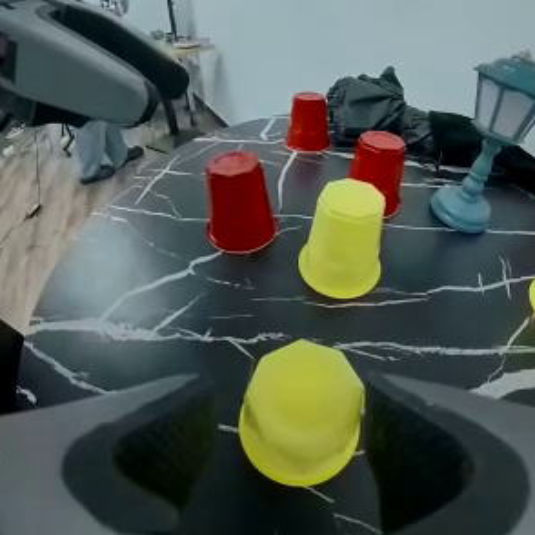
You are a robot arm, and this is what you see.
Longest side of the red cup @ <237, 204> — how long? Answer in inches.
3.8 inches.
The red cup @ <237, 204>: how wide? Answer in inches.
2.2 inches.
Taking depth into account, what's the distance between the yellow cup @ <301, 412> and the black cloth @ <379, 100>? Answer in inches.
17.9 inches.
If I'm looking through this camera, how far away is the black cloth? Answer in inches.
16.1 inches.
Checking: how far is the teal lantern @ <501, 137> from the red cup @ <237, 204>? Answer in inches.
10.0 inches.
